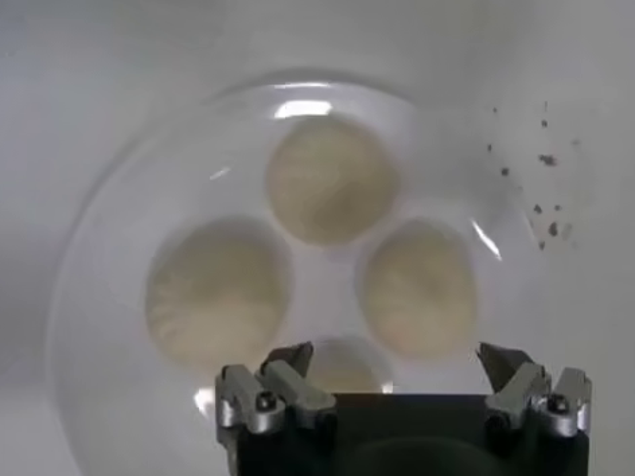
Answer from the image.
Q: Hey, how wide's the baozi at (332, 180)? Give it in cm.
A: ~8.8 centimetres
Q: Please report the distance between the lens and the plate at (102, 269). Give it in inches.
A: ~10.5 inches
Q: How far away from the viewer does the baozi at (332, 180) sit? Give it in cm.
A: ~30.9 centimetres
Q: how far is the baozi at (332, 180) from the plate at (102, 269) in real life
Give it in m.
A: ~0.153 metres
